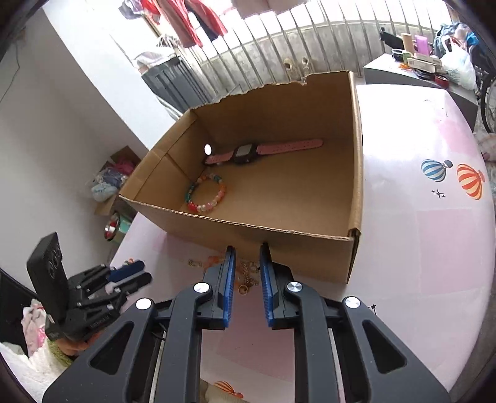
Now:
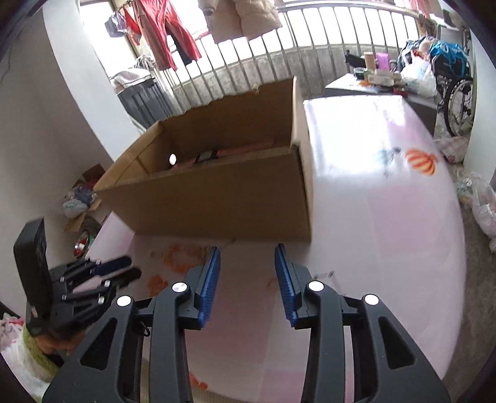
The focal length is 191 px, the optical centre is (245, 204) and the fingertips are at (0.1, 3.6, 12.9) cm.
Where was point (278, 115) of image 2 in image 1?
[330, 112]
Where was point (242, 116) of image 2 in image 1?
[287, 108]
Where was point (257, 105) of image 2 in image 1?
[304, 98]
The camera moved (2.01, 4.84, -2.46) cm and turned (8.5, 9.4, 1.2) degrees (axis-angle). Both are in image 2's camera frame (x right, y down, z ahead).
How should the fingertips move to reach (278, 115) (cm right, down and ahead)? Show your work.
In image 1: (330, 112)
Lens distortion: too large to triangulate
Depth ≈ 29.6 cm
Right of the camera ≈ 5.6 cm
Down from the camera ≈ -15.1 cm
Offset = (right, down, depth) - fingertips = (5.6, -15.1, 29.6) - (0.1, 3.6, 12.9) = (5.5, -18.7, 16.7) cm
If I closed now, would that point be between the fingertips? no
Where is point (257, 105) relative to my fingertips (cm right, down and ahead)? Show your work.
In image 1: (304, 98)
Lens distortion: too large to triangulate
Depth ≈ 29.2 cm
Right of the camera ≈ 2.0 cm
Down from the camera ≈ -16.8 cm
Offset = (right, down, depth) - fingertips = (2.0, -16.8, 29.2) - (0.1, 3.6, 12.9) = (1.9, -20.4, 16.3) cm
If I closed now, would that point be between the fingertips? no
